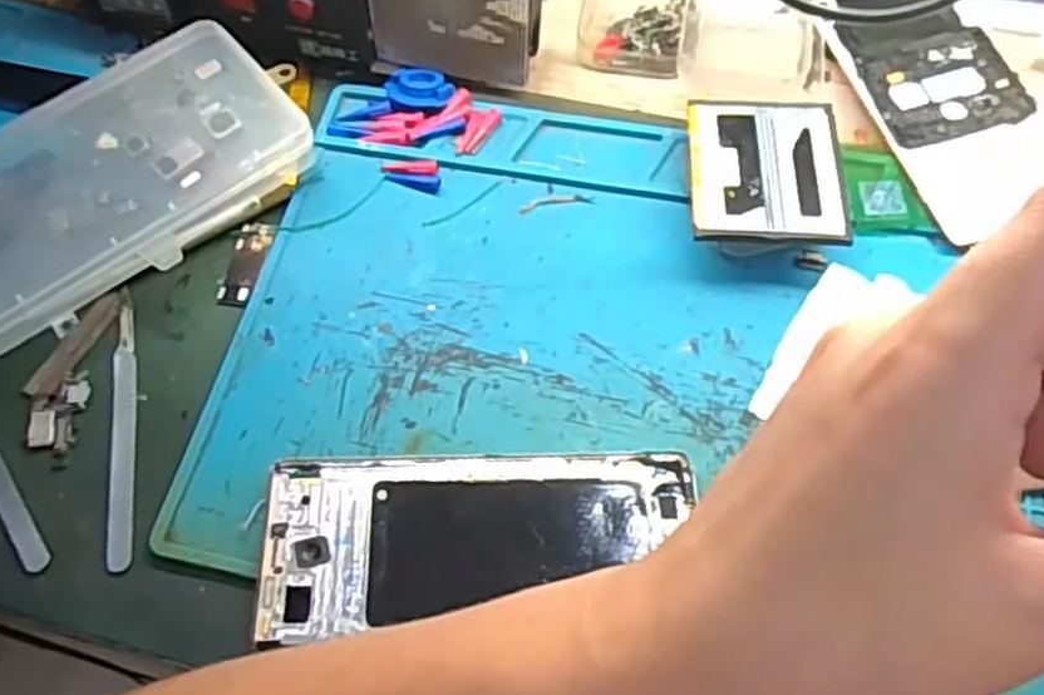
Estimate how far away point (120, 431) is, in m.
0.35
